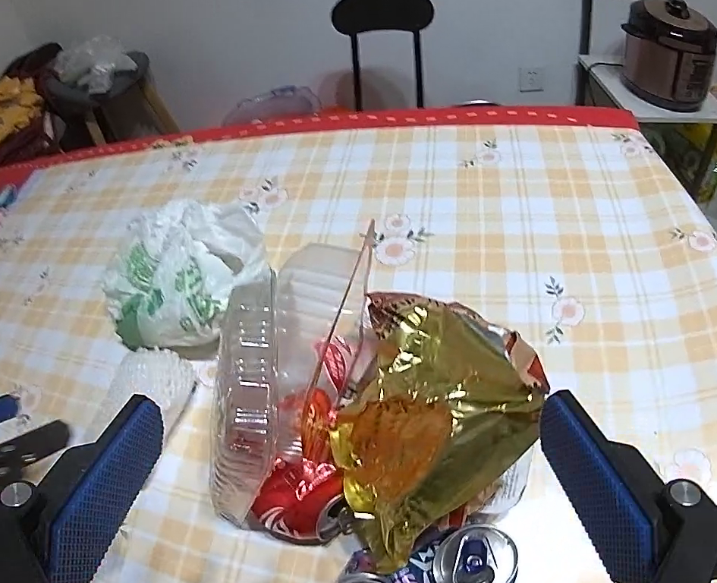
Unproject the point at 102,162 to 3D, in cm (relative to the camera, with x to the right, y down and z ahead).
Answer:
(-44.2, -21.7, 69.6)

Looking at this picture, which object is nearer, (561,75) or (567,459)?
(567,459)

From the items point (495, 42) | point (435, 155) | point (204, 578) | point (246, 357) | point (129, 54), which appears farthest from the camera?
point (495, 42)

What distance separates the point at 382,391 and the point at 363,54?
129.0cm

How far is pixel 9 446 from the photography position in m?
0.200

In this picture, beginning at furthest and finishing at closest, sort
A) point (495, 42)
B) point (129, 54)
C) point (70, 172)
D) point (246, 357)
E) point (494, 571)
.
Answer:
point (495, 42)
point (129, 54)
point (70, 172)
point (494, 571)
point (246, 357)

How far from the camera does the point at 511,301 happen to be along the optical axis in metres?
0.399

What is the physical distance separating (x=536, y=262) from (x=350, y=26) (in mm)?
840

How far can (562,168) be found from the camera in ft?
1.600

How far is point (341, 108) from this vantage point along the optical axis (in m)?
1.429

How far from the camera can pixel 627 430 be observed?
0.305 meters

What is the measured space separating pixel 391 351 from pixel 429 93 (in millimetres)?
1335

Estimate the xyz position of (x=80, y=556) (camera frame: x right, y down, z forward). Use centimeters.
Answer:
(-5.2, 5.1, 6.7)

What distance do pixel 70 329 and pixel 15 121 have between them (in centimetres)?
81.7

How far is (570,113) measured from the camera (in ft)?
1.803

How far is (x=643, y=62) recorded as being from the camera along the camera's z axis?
37.50 inches

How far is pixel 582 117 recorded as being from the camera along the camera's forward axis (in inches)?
21.35

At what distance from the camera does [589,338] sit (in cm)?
36.1

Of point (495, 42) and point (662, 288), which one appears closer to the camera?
point (662, 288)

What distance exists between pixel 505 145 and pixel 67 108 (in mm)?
1149

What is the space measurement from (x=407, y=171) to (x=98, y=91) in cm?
99.6

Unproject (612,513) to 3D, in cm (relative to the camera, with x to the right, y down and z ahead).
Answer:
(5.0, 4.4, 7.5)

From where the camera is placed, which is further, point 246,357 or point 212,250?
point 212,250
